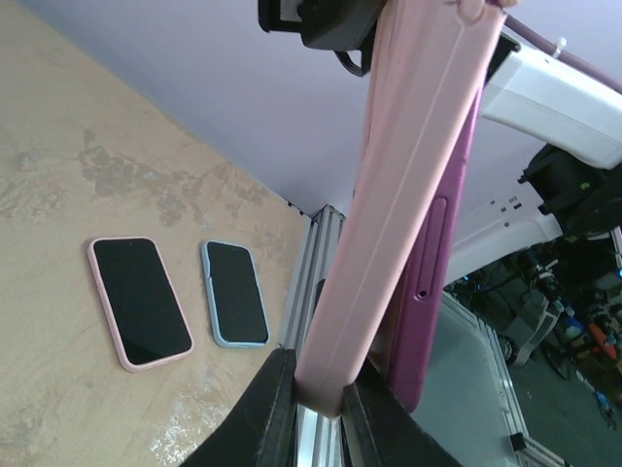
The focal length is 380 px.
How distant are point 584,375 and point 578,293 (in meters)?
2.789

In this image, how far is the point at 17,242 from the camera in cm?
36.3

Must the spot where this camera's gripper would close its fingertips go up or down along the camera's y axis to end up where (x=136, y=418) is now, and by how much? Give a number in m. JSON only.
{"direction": "down", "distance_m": 0.133}

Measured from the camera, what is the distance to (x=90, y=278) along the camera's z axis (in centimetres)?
38.9

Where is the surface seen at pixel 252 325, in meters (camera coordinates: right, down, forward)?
(-0.076, 0.114, 0.477)

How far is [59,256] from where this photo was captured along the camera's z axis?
0.382 m

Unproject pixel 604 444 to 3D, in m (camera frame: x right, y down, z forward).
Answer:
(2.462, 1.766, 3.180)

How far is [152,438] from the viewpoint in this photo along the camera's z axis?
339mm

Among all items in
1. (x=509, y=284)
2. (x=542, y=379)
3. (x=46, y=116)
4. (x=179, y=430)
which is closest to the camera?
(x=179, y=430)

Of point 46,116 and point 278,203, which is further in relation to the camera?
point 278,203

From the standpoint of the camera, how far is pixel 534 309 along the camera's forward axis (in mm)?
1714

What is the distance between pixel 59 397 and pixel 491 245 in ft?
1.447

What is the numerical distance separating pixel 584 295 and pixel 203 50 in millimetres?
1988

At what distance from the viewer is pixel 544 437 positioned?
2.592 meters

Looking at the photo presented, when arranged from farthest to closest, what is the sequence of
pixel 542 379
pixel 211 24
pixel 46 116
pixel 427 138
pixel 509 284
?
1. pixel 509 284
2. pixel 542 379
3. pixel 211 24
4. pixel 46 116
5. pixel 427 138

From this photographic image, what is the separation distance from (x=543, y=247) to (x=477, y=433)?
3.823ft

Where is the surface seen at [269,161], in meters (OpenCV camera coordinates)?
(-0.085, -0.146, 0.756)

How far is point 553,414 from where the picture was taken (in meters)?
2.902

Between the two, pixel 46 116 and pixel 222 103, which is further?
pixel 222 103

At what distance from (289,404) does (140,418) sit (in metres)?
0.338

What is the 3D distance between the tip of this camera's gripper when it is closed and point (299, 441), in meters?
0.399

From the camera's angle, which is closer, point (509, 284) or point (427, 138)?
point (427, 138)

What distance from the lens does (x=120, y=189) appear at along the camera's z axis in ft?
1.592

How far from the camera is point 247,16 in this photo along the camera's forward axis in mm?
609

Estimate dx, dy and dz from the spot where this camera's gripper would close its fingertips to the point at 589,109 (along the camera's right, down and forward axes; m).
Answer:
(0.221, -0.134, 0.206)

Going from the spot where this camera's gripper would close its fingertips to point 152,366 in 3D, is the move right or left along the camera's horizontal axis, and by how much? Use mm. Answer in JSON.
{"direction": "left", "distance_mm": 158}

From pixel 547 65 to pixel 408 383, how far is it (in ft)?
0.940
